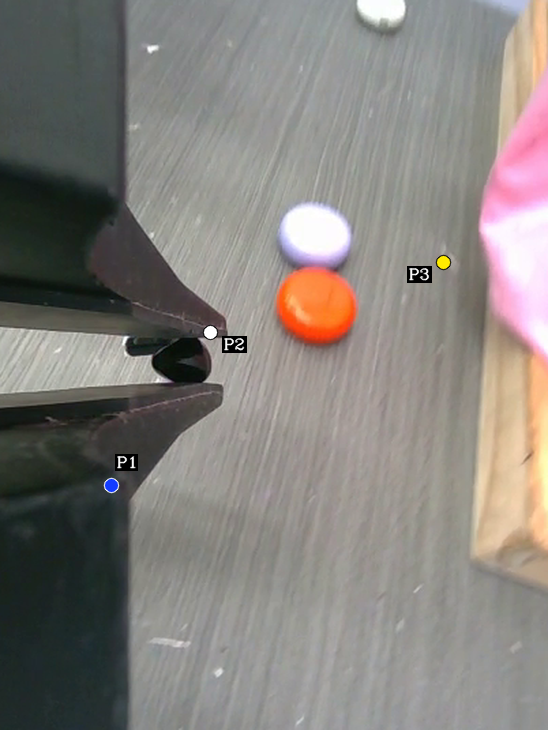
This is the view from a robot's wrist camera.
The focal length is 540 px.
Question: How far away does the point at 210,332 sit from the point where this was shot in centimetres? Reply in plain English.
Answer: Roughly 13.1 cm.

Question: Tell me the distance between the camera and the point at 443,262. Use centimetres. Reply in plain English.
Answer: About 38.9 cm.

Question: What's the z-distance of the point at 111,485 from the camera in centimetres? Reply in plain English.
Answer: 3.5 cm.

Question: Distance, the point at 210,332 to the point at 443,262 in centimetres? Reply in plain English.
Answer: That's roughly 30.0 cm.

